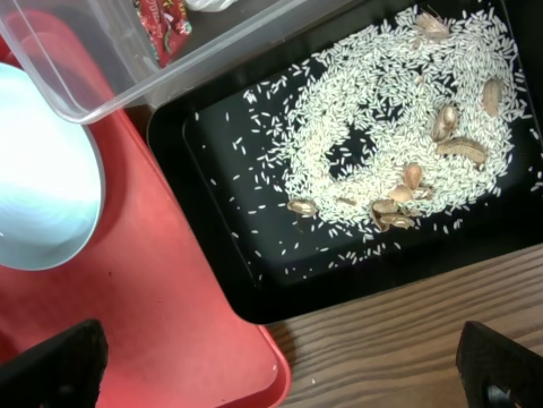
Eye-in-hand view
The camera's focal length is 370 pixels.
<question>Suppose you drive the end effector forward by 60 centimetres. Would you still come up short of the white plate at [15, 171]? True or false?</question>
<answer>False.</answer>
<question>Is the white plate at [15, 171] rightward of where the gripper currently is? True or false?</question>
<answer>False.</answer>
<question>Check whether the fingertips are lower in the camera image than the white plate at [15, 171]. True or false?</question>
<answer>True.</answer>
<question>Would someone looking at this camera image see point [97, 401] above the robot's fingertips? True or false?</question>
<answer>False.</answer>
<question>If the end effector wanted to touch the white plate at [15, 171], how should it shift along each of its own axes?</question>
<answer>Left 24.8 centimetres, down 4.2 centimetres, forward 24.4 centimetres.</answer>
